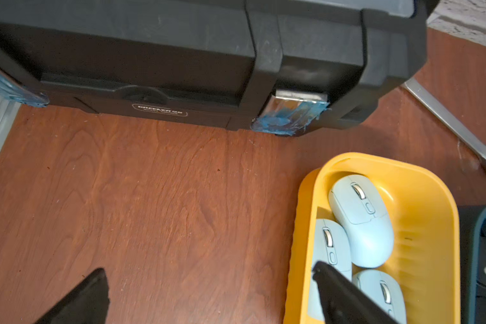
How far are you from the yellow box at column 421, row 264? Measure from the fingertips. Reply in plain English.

Looks like 30.6 centimetres.

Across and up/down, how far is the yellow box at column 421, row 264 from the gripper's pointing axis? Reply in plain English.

It's 24.7 centimetres right and 14.6 centimetres down.

